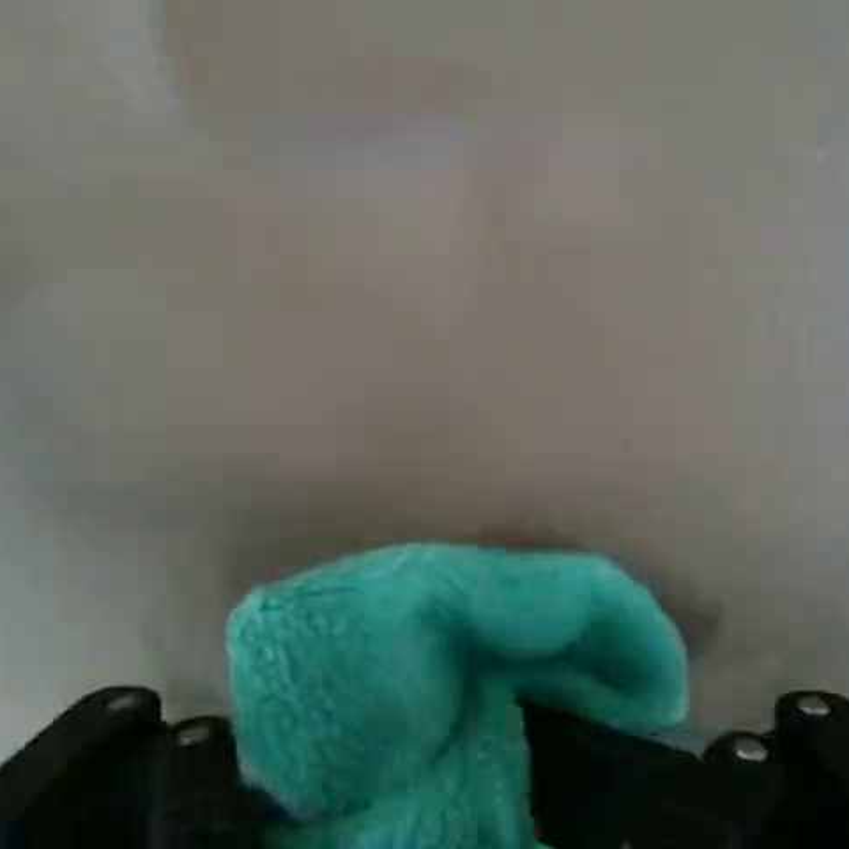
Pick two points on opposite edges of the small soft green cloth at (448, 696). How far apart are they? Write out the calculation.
Physical span ~ 7.5 cm
Edge pixels: (234, 696), (687, 696)
Span in the image = 687 - 234 = 453 px
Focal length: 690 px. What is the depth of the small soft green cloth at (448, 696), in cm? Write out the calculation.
Distance from the camera = focal length * physical span / span in the image = 690 * 7.5 / 453 = 11.4 cm
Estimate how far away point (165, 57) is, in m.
0.094
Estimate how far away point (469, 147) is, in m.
0.101
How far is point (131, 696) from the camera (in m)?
0.111
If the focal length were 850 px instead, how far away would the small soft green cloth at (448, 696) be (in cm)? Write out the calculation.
Distance from the camera = focal length * physical span / span in the image = 850 * 7.5 / 453 = 14.1 cm
